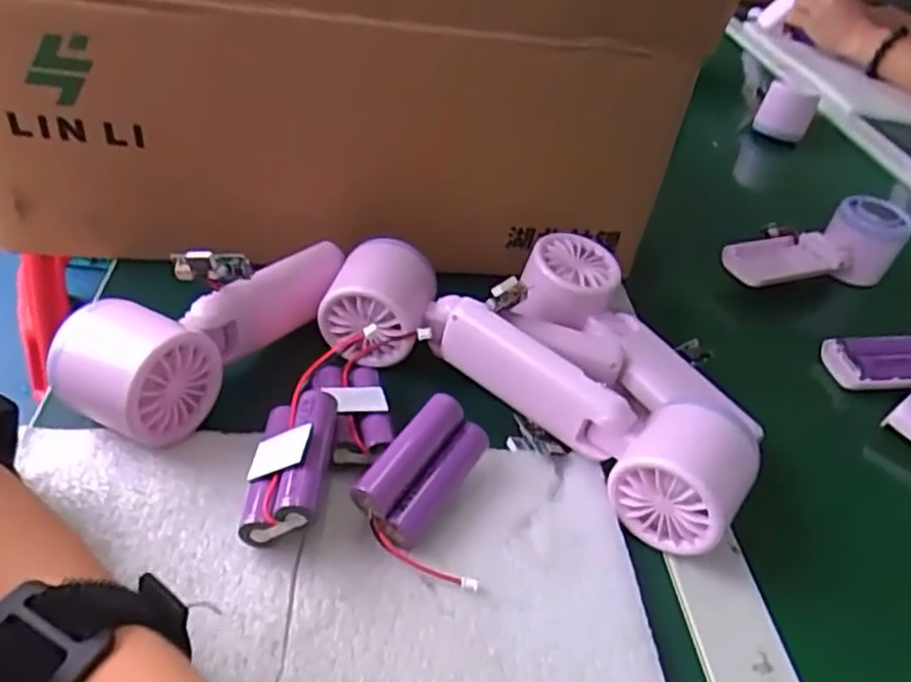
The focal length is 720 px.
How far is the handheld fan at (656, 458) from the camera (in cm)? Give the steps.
Edge pixels: (428, 322), (758, 472)
Actual size ≈ 18.6 cm
Size in the image = √((758 - 428)² + (472 - 322)²) = 362 px
Distance from the camera = focal length × actual size / size in the image = 720 × 18.6 / 362 = 37.0 cm
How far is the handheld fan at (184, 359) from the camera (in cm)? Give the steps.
Edge pixels: (49, 353), (335, 278)
Actual size ≈ 15.4 cm
Size in the image = √((335 - 49)² + (353 - 278)²) = 296 px
Distance from the camera = focal length × actual size / size in the image = 720 × 15.4 / 296 = 37.5 cm
